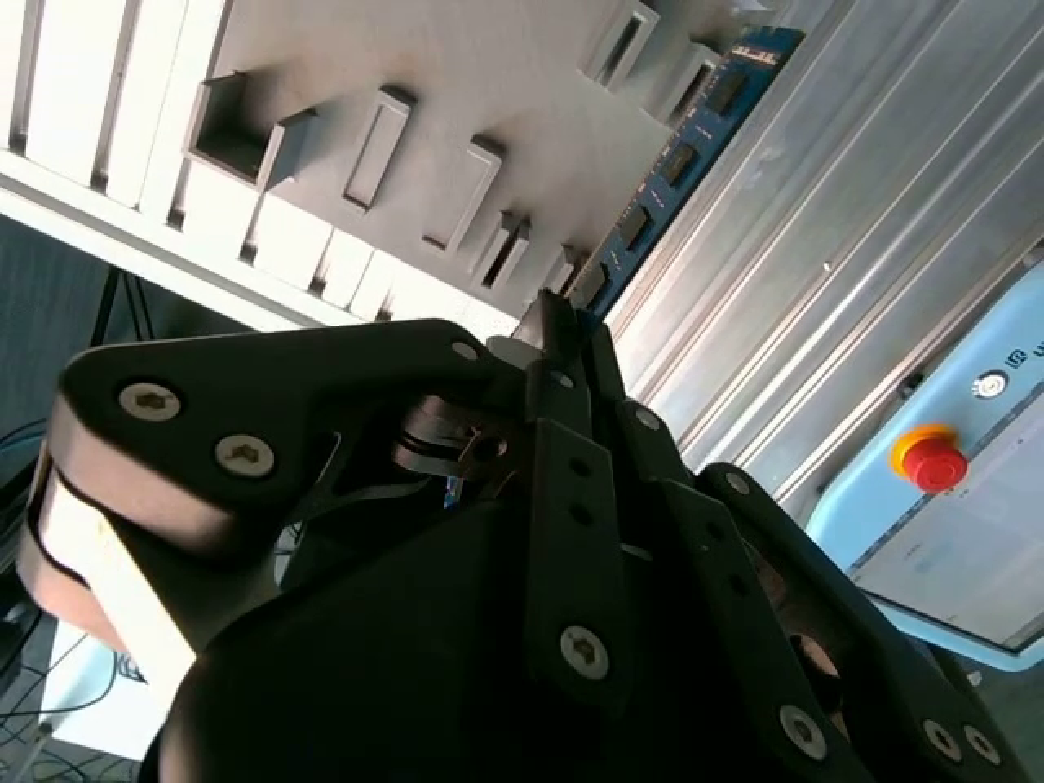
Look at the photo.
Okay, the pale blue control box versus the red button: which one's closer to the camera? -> The red button.
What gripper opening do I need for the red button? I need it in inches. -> About 1.2 inches.
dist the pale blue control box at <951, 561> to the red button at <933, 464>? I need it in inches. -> About 4.4 inches.
